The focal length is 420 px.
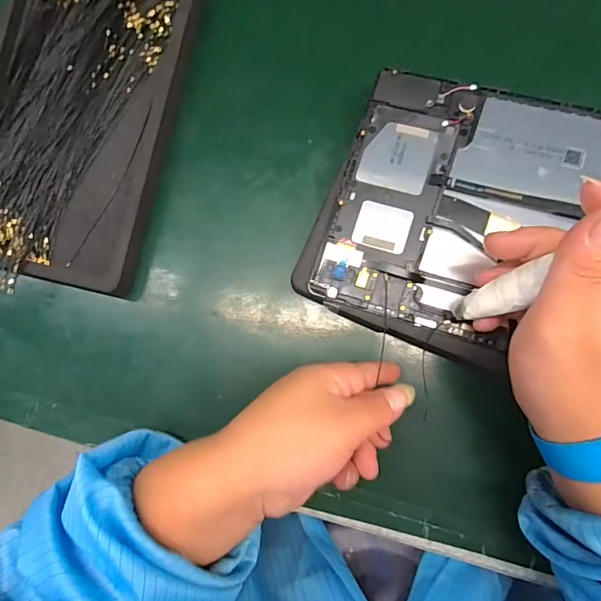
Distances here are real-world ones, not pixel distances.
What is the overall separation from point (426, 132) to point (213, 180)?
14.7 centimetres

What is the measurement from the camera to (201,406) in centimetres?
28.5

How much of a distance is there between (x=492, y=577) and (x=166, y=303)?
0.280m

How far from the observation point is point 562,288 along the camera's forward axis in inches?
7.12

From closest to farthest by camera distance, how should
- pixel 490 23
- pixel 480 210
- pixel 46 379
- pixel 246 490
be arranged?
pixel 246 490
pixel 480 210
pixel 46 379
pixel 490 23

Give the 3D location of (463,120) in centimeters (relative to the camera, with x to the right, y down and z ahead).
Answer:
(9.7, -10.8, 26.8)

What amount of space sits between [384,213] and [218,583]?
22.7cm

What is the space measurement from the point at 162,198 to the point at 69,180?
0.233 ft

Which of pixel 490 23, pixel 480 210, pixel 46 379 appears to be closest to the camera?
pixel 480 210

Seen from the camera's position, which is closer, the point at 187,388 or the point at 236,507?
the point at 236,507

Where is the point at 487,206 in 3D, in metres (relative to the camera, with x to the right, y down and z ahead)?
(0.109, -0.055, 0.262)

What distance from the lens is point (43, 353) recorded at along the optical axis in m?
0.301

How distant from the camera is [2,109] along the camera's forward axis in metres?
0.302

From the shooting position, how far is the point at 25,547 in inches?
7.49

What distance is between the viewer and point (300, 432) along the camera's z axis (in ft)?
0.696

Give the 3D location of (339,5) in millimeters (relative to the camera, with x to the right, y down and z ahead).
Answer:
(29, -244, 361)

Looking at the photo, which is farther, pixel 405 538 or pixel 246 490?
pixel 405 538

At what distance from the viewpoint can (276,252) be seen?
29.8cm

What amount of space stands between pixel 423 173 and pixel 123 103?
22.0 centimetres

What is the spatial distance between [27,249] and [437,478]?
0.330 meters

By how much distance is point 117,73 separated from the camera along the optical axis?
0.302m

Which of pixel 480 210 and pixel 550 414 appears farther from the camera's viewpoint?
pixel 480 210

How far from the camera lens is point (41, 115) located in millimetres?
297
